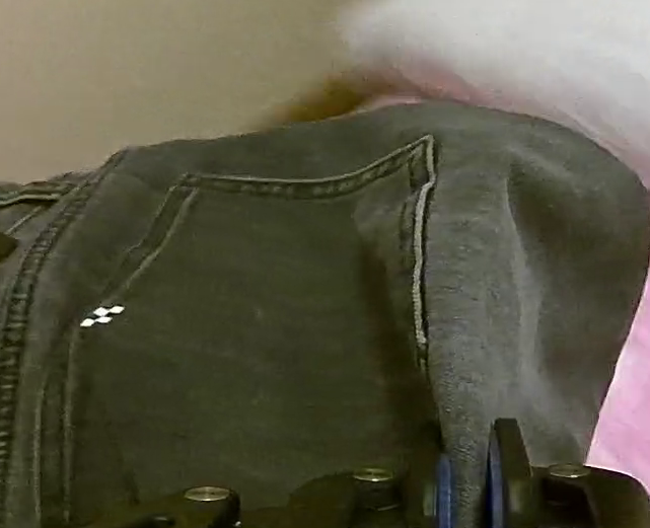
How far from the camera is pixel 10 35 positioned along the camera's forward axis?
1.29 metres

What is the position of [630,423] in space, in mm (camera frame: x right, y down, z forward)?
(213, 115, 499)

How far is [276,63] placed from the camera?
171.4 cm

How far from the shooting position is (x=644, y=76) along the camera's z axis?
0.59 meters

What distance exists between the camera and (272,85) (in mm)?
1734

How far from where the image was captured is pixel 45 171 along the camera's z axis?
1.47 m

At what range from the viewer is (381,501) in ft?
0.32

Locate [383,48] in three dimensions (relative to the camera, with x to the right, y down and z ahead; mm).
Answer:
(61, -242, 829)

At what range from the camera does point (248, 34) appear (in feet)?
5.35

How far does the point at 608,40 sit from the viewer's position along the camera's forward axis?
2.062 feet

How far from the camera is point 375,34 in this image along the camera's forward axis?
84.6 cm
